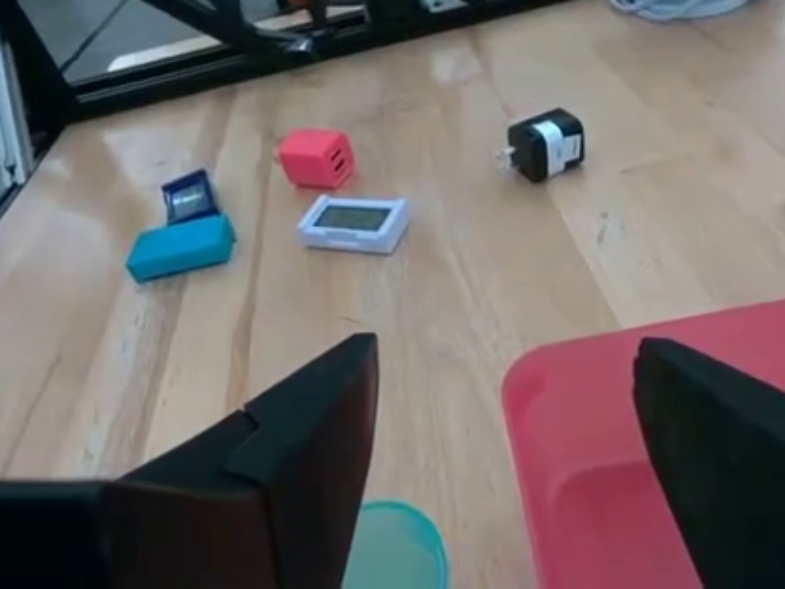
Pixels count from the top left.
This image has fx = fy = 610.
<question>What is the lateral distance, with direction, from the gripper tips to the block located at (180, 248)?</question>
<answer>178 millimetres left</answer>
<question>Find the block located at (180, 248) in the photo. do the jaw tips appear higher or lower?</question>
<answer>Lower</answer>
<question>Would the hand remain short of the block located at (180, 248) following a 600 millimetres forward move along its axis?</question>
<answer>No</answer>
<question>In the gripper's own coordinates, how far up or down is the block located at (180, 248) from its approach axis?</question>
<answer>77 millimetres down</answer>
